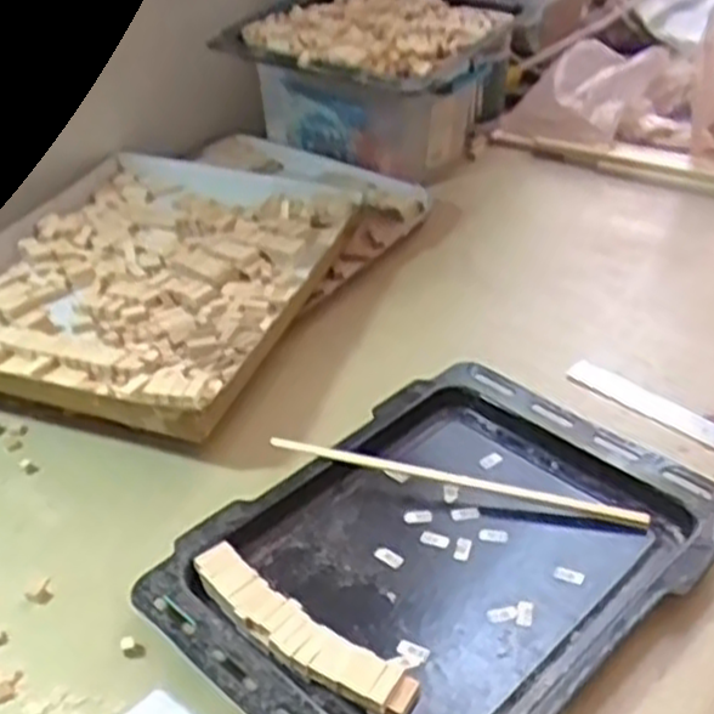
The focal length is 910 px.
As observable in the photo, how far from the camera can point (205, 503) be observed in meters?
0.680

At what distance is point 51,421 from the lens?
0.760 m

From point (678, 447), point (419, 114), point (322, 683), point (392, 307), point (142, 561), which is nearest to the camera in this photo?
point (322, 683)

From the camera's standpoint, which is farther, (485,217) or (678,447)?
(485,217)

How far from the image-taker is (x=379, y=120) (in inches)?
41.00

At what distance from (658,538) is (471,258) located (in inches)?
15.90

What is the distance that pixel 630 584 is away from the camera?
24.14 inches

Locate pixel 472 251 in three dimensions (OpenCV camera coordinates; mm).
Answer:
(125, -113, 981)

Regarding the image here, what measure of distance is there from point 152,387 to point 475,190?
52.8 cm

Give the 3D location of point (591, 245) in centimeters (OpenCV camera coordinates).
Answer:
(25.4, -12.0, 98.5)

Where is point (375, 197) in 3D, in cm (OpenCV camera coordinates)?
(2.1, -17.9, 103.1)

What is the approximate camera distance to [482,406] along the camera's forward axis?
75.1cm

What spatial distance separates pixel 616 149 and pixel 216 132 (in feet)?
1.627

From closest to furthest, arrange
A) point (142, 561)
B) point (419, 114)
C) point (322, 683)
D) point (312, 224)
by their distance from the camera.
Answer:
1. point (322, 683)
2. point (142, 561)
3. point (312, 224)
4. point (419, 114)

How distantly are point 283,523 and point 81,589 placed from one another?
5.81 inches

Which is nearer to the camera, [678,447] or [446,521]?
[446,521]

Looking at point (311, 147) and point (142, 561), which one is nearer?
point (142, 561)

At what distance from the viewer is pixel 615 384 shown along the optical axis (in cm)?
79.8

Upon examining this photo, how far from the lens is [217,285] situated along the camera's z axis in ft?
2.863

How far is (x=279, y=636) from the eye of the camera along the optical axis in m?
0.560

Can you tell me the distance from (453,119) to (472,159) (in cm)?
8.0

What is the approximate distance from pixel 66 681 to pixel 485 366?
16.50 inches

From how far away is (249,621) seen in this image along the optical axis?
57.0 cm
